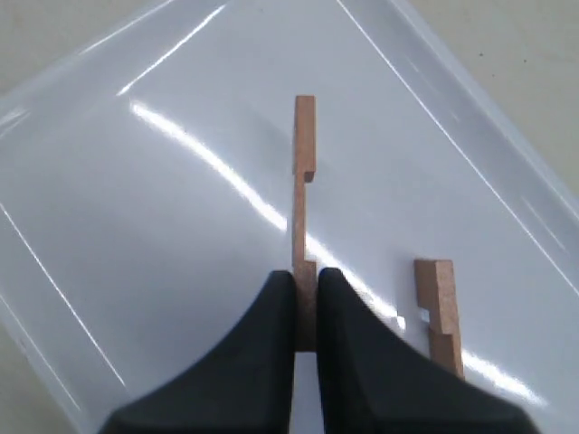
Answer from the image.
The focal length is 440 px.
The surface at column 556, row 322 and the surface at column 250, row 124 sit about 6 inches from each other.
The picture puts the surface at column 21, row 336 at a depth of 6 inches.
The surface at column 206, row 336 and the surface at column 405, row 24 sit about 6 inches from each other.
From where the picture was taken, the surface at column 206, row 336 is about 7 inches away.
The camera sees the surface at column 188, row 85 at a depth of 7 inches.
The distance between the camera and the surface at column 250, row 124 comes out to 7 inches.
